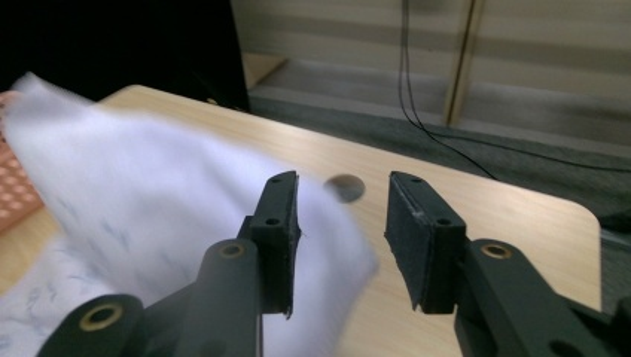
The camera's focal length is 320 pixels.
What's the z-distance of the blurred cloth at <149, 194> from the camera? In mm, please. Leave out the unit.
198
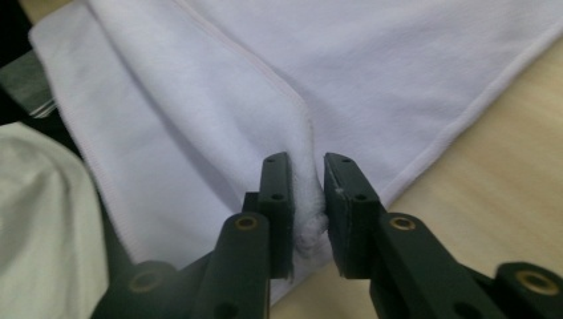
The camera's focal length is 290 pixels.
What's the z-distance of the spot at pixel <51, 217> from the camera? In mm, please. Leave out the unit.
230
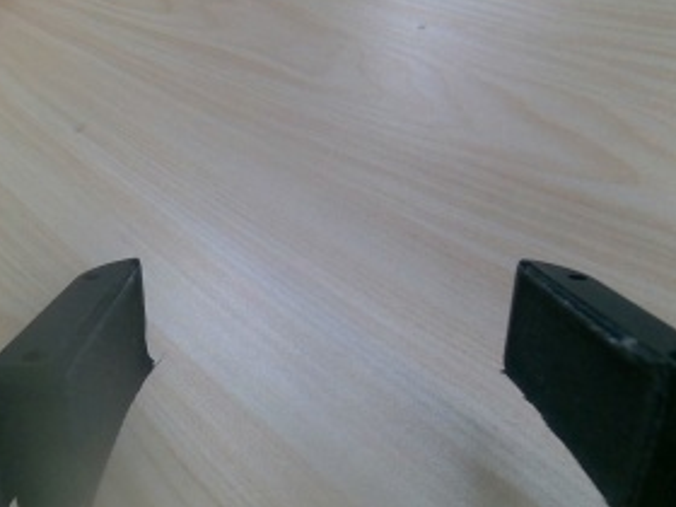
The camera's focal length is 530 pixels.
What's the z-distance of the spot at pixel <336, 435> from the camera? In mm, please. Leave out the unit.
141
